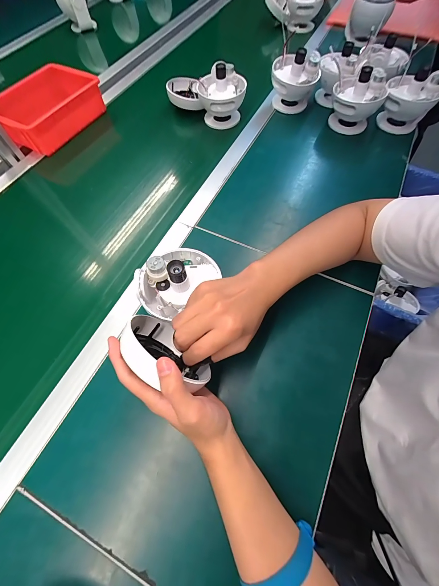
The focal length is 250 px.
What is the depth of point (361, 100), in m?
0.555
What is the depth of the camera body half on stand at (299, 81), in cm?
65.3
